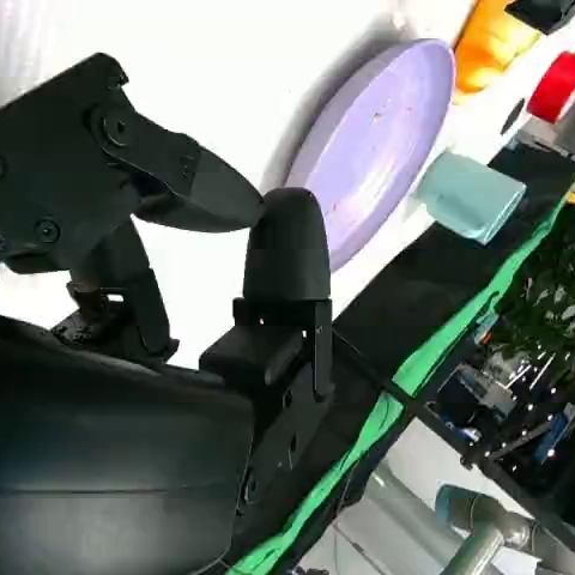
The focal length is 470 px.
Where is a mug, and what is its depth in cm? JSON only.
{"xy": [468, 198], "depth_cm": 51.2}
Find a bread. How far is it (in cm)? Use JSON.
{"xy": [491, 41], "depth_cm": 37.0}
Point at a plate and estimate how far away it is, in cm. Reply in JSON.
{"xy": [385, 143], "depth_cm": 37.7}
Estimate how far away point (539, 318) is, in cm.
397.9
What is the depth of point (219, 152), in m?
0.24
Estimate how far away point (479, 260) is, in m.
1.00
